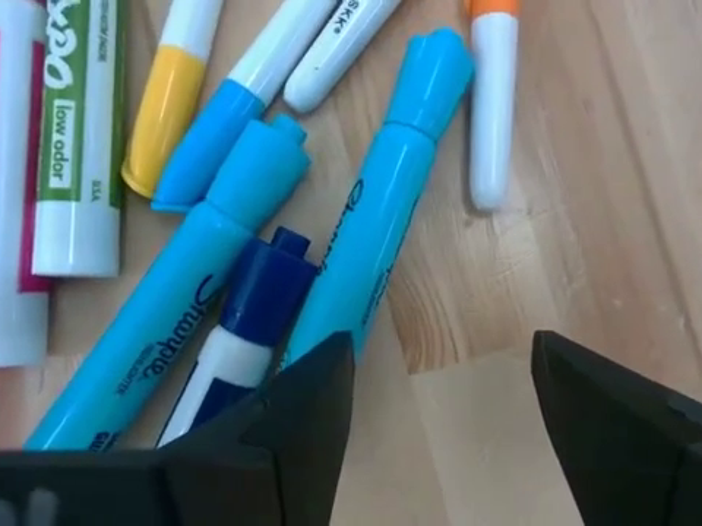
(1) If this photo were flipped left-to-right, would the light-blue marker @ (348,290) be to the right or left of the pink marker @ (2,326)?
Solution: left
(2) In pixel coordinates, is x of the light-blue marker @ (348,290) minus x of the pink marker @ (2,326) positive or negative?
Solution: positive
